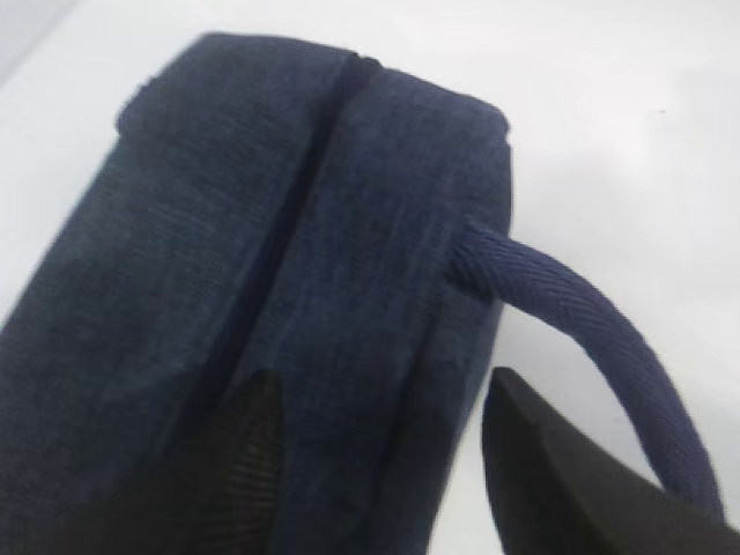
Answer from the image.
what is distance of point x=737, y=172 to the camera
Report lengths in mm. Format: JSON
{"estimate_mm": 270}
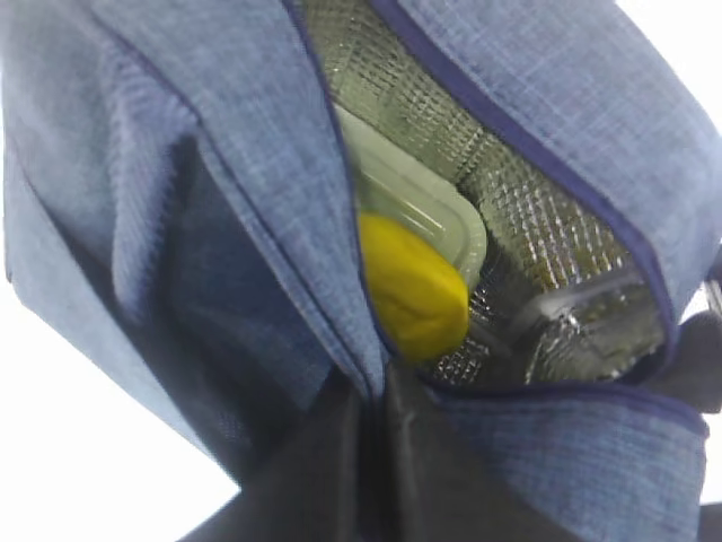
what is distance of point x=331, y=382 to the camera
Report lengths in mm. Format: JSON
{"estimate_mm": 103}
